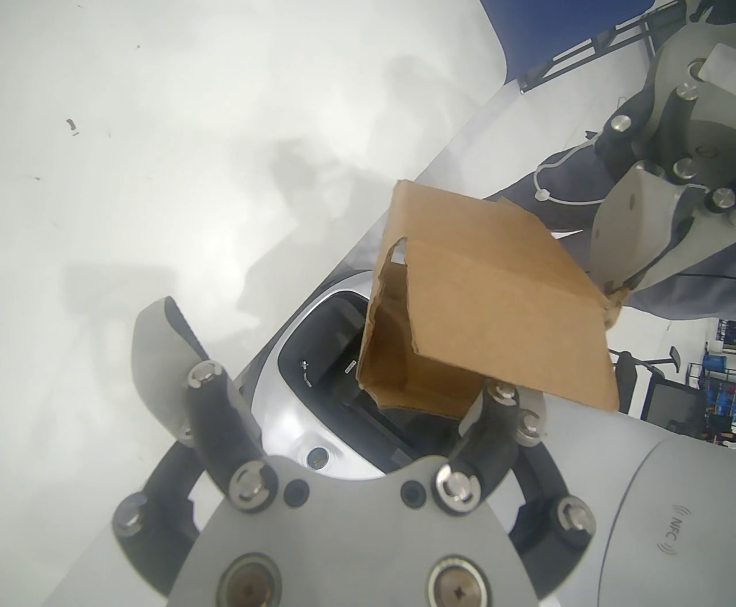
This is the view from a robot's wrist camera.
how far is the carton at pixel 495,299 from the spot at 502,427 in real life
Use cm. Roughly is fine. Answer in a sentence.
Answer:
The Euclidean distance from the spot at 502,427 to the carton at pixel 495,299 measures 4 cm.
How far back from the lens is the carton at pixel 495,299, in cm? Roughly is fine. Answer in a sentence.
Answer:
From where the picture was taken, the carton at pixel 495,299 is about 9 cm away.
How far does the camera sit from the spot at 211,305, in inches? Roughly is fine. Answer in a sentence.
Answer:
Relative to the camera, the spot at 211,305 sits at a depth of 9 in.
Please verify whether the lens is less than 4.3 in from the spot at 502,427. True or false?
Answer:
true
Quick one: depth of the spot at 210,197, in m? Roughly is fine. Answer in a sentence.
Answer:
From where the picture was taken, the spot at 210,197 is about 0.22 m away.
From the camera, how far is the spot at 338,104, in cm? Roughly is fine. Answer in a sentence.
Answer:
The distance between the lens and the spot at 338,104 is 27 cm.
